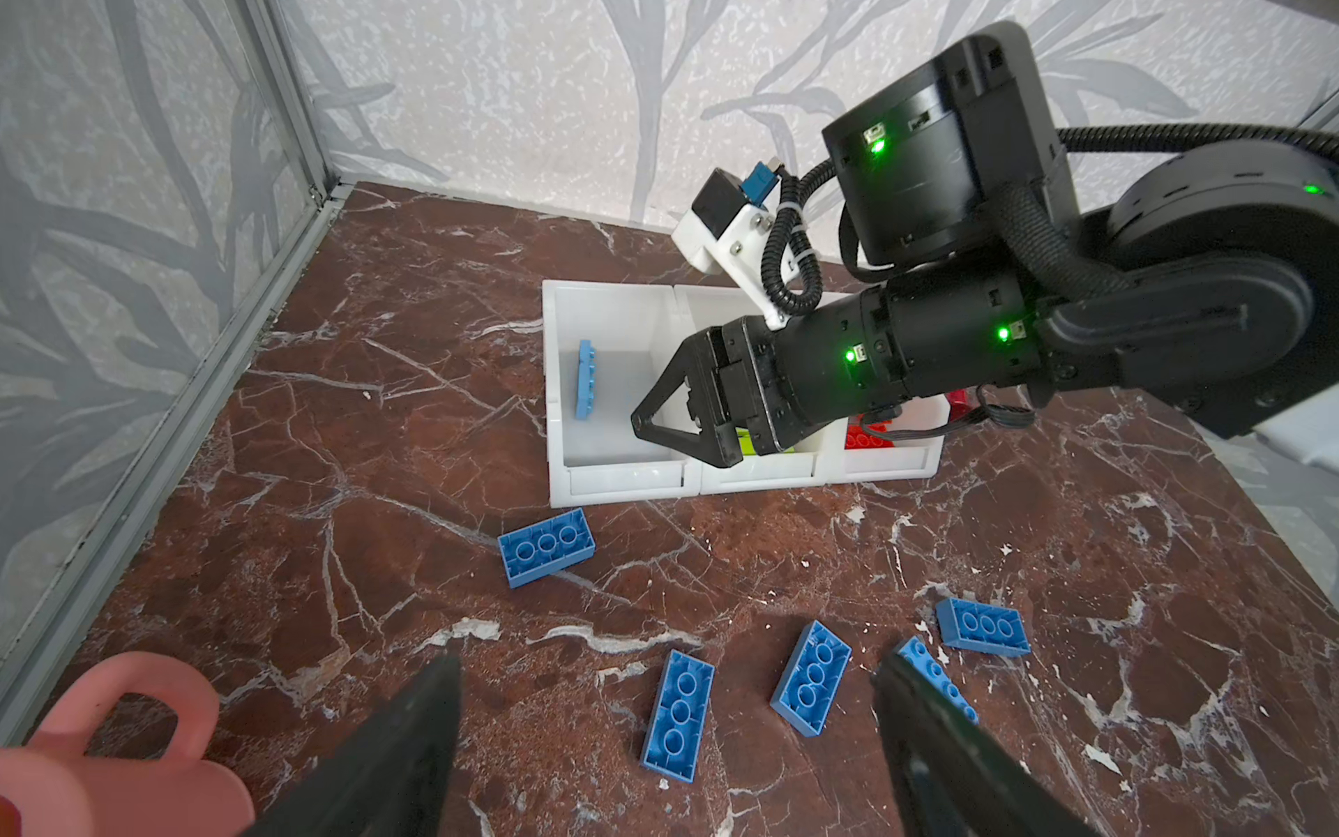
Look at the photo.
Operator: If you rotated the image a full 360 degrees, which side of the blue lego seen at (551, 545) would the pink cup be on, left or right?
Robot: left
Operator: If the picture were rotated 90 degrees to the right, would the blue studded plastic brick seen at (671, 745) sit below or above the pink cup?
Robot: below
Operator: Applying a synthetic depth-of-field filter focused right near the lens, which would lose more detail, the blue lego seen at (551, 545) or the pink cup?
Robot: the blue lego
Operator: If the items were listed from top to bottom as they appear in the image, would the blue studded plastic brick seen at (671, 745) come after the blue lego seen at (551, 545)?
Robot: yes
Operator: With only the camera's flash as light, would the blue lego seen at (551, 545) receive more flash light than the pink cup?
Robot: no
